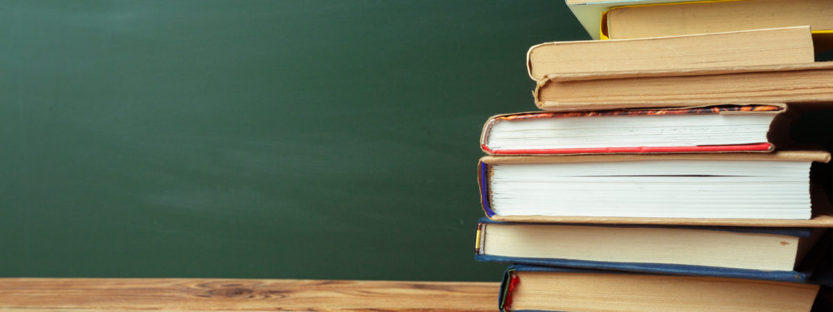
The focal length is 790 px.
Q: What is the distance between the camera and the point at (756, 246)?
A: 334 mm
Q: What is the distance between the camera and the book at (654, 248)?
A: 349 mm
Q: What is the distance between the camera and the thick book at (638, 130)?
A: 335 mm
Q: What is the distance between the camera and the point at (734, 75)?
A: 328 mm
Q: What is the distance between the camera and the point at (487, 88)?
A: 466 mm
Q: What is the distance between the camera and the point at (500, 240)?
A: 370 mm
